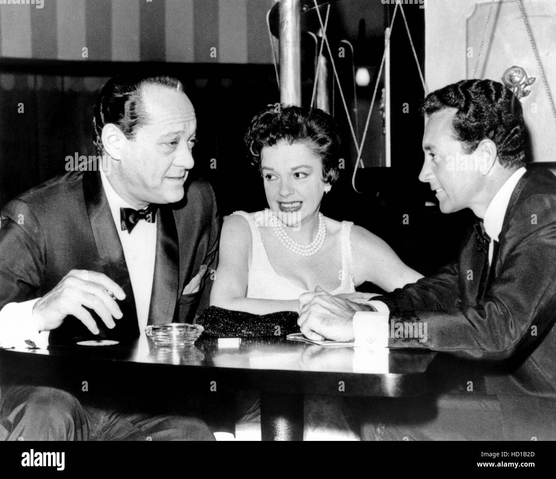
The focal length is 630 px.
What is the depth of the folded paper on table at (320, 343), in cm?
183.6
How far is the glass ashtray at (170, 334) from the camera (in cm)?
180.1
